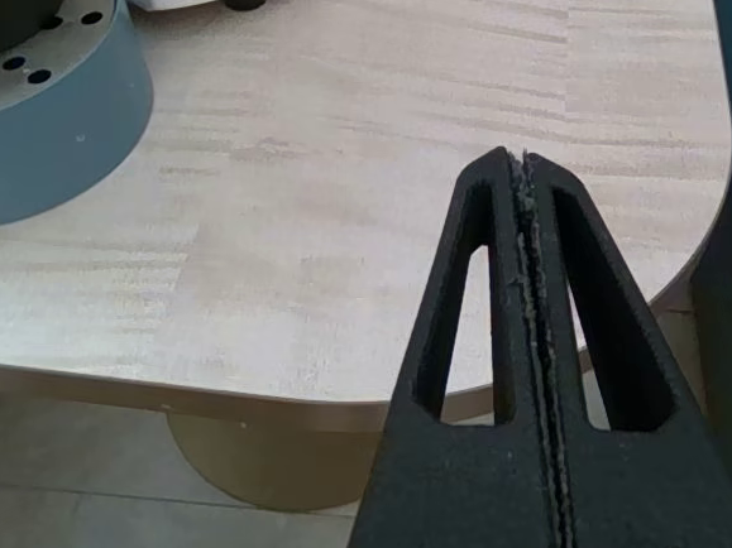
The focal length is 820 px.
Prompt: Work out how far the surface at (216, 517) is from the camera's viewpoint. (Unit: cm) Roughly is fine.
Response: 101

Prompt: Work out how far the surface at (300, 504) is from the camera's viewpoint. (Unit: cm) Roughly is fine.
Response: 101

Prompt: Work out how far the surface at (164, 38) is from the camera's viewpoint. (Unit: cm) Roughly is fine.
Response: 38

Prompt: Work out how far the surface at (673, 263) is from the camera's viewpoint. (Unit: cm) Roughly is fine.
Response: 29

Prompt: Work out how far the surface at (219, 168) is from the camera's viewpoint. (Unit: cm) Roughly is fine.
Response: 33

